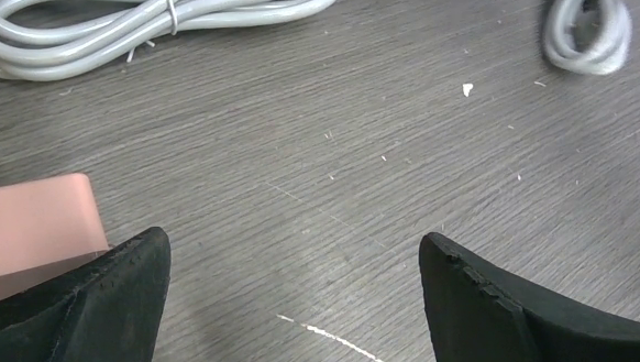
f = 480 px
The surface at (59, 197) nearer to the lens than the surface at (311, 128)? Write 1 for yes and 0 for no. 1
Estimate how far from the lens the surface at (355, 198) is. 24.5 centimetres
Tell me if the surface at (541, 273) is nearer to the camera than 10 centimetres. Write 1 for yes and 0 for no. 0
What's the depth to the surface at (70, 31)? 18.8 centimetres
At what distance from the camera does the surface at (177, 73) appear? 22.6 centimetres
